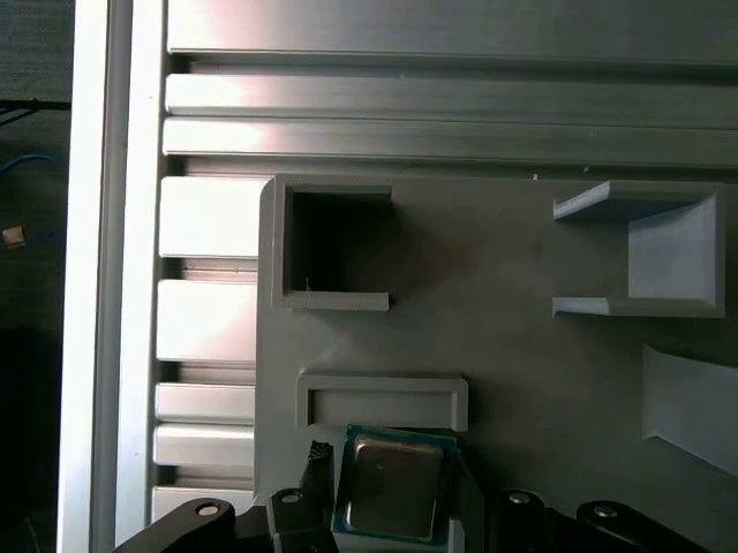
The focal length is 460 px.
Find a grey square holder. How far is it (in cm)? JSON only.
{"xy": [675, 219], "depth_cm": 14.1}
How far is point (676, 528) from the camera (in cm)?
16.5
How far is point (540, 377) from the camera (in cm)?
16.7
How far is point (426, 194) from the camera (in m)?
0.17
